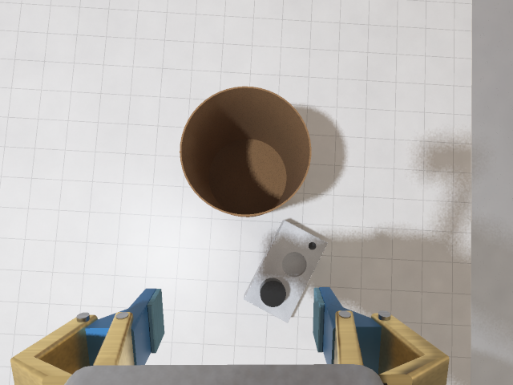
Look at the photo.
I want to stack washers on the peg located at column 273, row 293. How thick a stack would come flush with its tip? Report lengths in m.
About 0.02m.

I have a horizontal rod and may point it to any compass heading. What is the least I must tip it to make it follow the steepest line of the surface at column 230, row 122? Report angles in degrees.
About 89 deg.

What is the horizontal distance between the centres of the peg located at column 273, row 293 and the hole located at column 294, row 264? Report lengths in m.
About 0.04m.

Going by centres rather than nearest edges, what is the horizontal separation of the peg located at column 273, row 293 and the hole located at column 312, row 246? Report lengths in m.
About 0.06m.

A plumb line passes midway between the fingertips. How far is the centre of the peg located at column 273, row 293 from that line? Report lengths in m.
About 0.04m.

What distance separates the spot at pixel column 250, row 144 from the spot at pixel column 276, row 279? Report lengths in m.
About 0.15m.

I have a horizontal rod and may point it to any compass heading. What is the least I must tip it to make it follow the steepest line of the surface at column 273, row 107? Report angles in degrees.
About 90 deg.

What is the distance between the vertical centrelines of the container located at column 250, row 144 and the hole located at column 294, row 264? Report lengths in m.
About 0.11m.

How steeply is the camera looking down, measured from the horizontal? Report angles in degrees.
About 85 deg.

